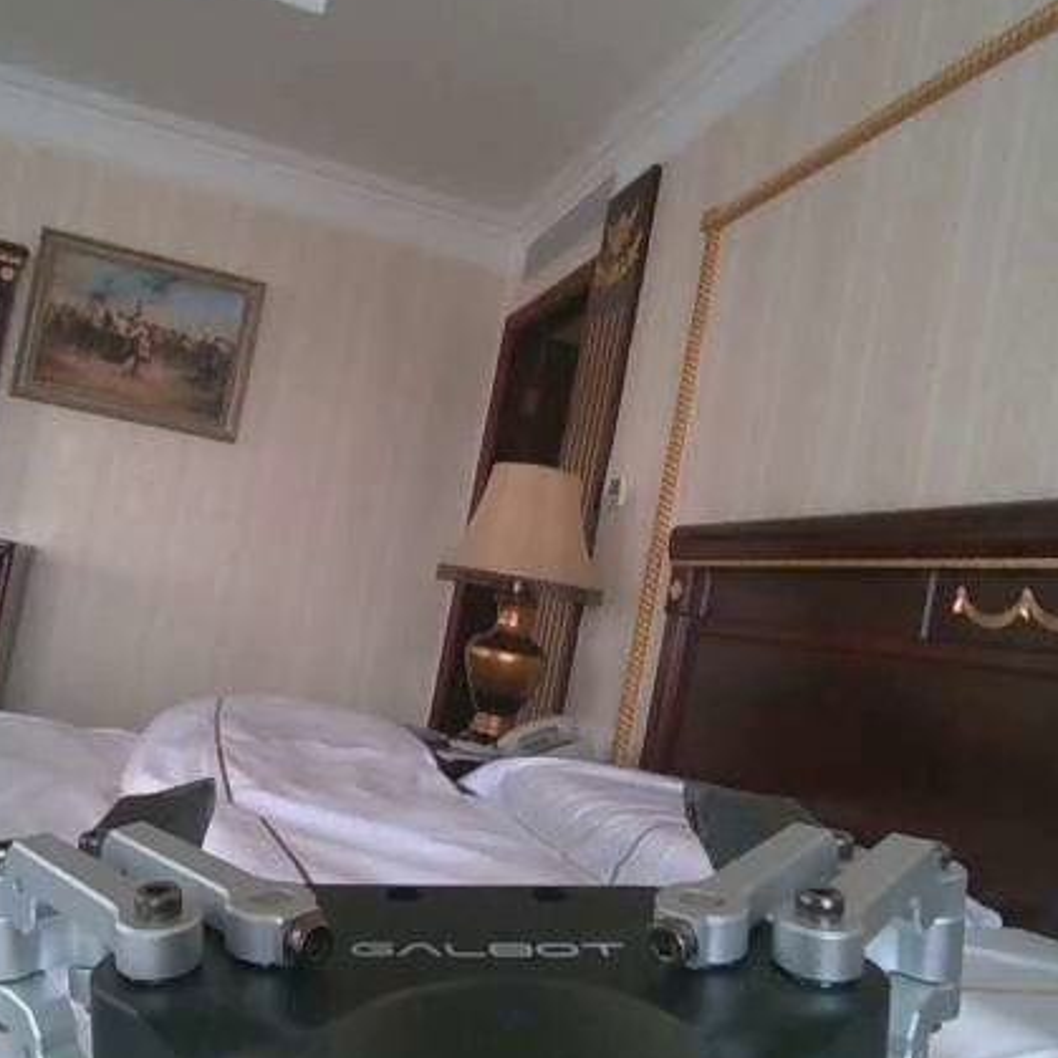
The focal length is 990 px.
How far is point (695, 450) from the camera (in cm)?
222.3
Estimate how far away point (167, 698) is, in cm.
351.8
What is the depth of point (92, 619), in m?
3.458
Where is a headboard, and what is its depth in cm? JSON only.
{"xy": [991, 680], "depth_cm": 129.1}
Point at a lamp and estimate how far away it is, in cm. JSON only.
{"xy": [526, 534], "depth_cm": 239.7}
